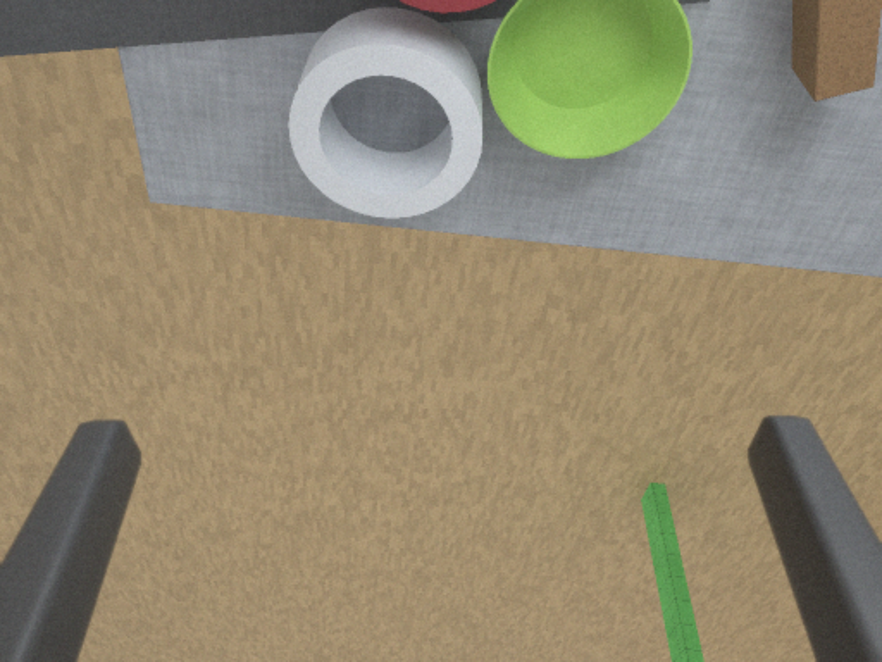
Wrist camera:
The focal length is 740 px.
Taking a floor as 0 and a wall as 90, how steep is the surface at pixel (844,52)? 0°
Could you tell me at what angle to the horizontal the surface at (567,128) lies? 66°
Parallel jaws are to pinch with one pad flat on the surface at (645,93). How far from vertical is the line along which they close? 66°
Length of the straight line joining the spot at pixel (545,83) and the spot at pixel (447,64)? 8 cm
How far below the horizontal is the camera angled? 45°
